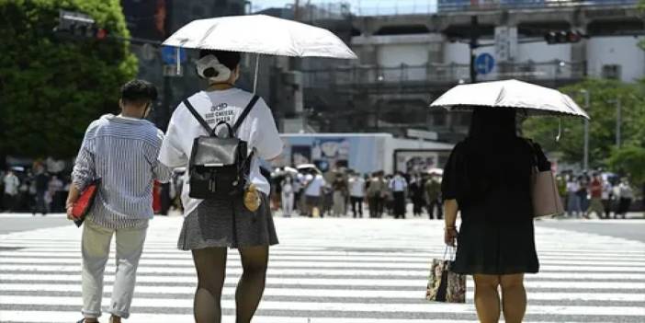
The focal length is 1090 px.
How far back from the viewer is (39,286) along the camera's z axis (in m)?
9.90

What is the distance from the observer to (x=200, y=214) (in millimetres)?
5137

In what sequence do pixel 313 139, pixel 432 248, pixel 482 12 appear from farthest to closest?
pixel 482 12 > pixel 313 139 > pixel 432 248

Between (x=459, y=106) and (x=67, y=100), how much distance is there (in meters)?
30.7

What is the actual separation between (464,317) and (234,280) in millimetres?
3083

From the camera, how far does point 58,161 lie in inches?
1465

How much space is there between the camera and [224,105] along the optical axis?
5199 mm

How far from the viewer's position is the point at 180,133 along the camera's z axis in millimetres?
5246

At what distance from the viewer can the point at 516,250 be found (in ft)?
18.8

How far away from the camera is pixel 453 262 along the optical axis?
593 centimetres

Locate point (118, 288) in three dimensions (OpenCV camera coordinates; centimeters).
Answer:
(-121, 75, 647)

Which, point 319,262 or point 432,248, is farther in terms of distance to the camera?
point 432,248

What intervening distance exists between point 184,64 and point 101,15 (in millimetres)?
6156

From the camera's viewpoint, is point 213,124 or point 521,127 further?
point 521,127

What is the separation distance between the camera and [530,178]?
19.1ft

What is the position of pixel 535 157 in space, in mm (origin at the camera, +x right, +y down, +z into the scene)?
(1145, -20, 5867)

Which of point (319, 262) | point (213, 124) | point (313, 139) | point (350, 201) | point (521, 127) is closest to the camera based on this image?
point (213, 124)

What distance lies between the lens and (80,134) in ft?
117

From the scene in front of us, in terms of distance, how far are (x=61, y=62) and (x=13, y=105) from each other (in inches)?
82.8

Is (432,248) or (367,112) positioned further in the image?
(367,112)

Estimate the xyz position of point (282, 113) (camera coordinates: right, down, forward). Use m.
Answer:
(-1.97, -2.36, 53.78)

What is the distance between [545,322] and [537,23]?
6184 cm

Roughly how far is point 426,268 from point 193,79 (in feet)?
114
